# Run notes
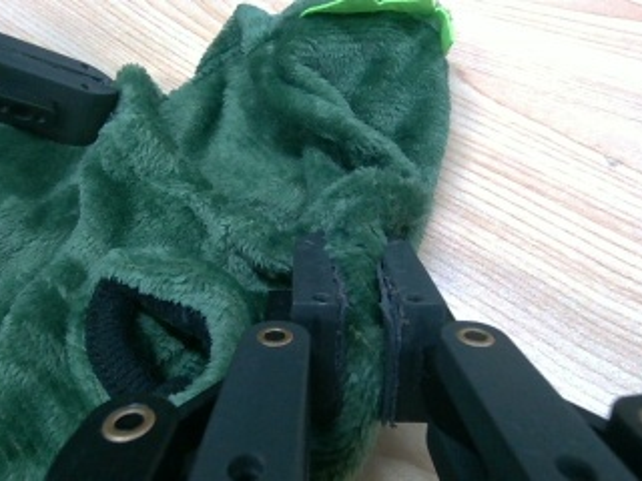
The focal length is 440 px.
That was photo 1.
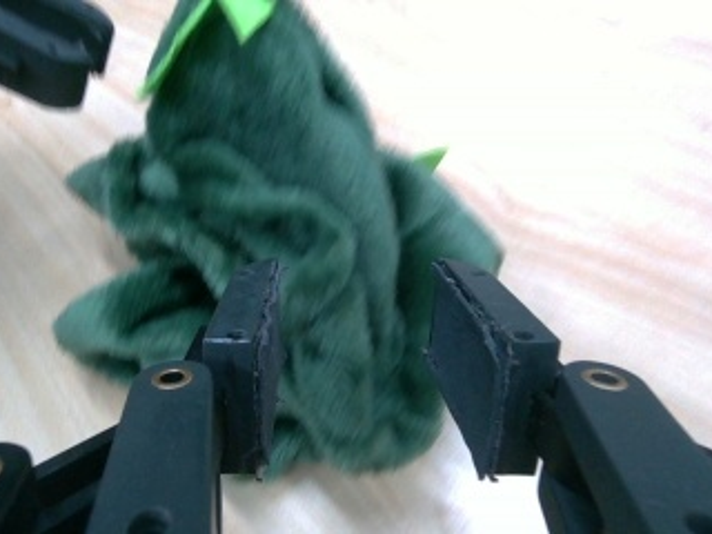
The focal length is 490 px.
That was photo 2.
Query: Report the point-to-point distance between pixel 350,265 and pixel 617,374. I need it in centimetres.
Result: 7.1 cm
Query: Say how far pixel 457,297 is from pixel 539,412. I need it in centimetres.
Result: 2.5 cm
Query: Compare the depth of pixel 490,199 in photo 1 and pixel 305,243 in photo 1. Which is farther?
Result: pixel 490,199 in photo 1
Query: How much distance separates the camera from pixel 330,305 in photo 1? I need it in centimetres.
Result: 7.4 cm
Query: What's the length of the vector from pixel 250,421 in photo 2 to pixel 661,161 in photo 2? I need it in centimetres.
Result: 22.6 cm
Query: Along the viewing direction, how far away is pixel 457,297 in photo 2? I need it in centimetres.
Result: 9.1 cm
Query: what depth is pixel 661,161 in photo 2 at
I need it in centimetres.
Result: 22.5 cm
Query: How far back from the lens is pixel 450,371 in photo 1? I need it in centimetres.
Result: 6.5 cm
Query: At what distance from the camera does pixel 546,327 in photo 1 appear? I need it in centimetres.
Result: 10.9 cm
